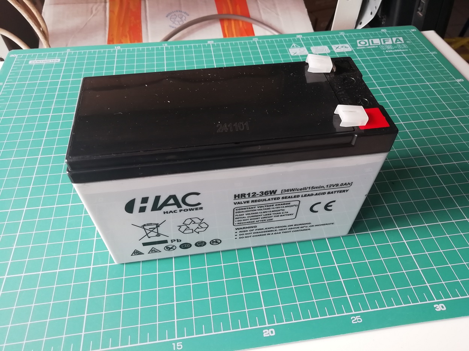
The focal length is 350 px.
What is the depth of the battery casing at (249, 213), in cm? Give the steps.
Edges: (73, 186), (387, 154)
Real span ≈ 19.3 cm
Span in pixels = √((387 − 73)² + (186 − 154)²) = 316 px
Depth = focal length × real span ÷ span in pixels = 350 × 19.3 ÷ 316 = 21.4 cm
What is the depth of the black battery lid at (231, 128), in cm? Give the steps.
Edges: (65, 156), (393, 122)
Real span ≈ 16.9 cm
Span in pixels = √((393 − 65)² + (156 − 122)²) = 330 px
Depth = focal length × real span ÷ span in pixels = 350 × 16.9 ÷ 330 = 17.9 cm
